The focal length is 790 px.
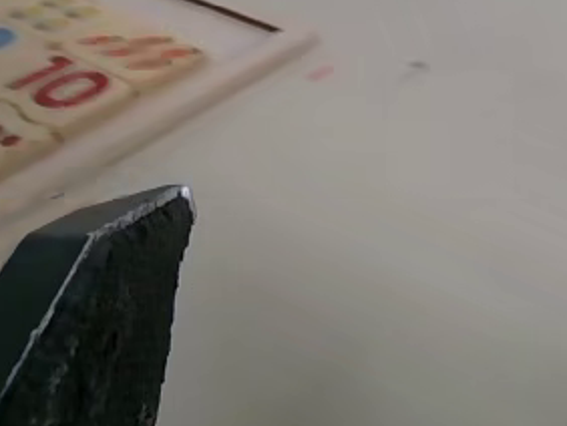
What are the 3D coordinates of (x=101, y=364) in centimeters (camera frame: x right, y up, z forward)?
(-1.6, -1.4, 7.6)

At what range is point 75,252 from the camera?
7.5cm

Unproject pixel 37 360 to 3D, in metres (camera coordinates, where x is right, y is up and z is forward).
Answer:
(-0.019, -0.011, 0.065)

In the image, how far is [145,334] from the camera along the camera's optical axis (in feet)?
0.291

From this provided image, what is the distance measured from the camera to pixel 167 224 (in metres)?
0.098

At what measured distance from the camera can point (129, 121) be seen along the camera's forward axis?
0.211 metres

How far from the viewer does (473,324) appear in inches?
6.18

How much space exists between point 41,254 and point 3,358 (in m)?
0.013

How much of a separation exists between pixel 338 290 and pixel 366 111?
2.89 inches

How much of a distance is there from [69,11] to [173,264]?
18.1 centimetres

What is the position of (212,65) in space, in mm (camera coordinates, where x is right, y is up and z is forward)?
(-21, 44, 237)

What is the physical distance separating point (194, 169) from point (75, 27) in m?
0.080

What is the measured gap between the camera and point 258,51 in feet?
0.803

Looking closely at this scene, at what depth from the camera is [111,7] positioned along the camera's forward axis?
0.268m

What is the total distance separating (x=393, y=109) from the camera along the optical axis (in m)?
0.224

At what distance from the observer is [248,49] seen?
247 mm
